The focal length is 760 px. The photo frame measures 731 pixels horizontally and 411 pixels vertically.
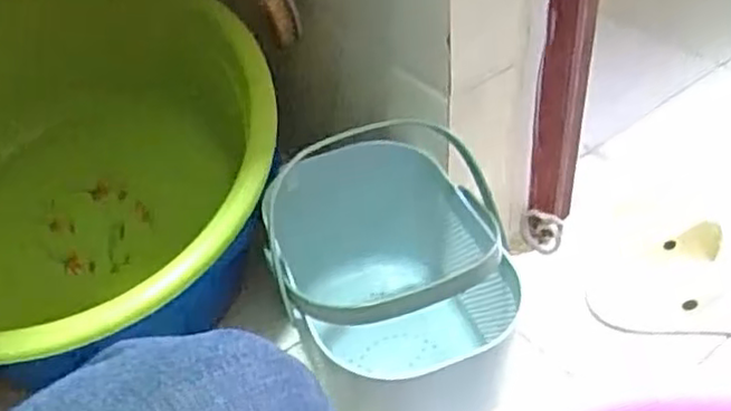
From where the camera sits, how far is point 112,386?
0.266 m

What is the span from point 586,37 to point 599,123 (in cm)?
43.6

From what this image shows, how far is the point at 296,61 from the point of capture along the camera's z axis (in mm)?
965

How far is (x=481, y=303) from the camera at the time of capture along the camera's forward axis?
674mm

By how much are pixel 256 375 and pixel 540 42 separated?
590 mm

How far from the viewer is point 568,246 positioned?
924 millimetres

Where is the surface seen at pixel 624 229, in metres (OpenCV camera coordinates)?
(0.307, 0.029, 0.903)

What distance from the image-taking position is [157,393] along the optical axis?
0.853 feet

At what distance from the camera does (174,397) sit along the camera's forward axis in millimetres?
259

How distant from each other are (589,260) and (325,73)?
0.401 metres

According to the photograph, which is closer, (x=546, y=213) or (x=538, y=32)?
(x=538, y=32)

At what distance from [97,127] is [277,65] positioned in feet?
0.767

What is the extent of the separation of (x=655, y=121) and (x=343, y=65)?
472 mm

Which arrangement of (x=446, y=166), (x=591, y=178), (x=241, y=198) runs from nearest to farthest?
(x=241, y=198) → (x=446, y=166) → (x=591, y=178)

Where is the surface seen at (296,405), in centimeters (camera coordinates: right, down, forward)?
(-2.5, 7.4, 28.2)

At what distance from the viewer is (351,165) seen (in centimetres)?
82.0

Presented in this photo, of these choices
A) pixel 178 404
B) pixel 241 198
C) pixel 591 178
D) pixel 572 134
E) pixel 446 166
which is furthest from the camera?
pixel 591 178

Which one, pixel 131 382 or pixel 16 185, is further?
pixel 16 185

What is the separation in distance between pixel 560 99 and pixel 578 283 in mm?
213

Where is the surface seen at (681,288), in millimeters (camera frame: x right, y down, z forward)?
(334, 88, 806)

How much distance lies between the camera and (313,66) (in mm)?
986

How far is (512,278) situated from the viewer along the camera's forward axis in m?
0.665

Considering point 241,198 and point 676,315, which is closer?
point 241,198
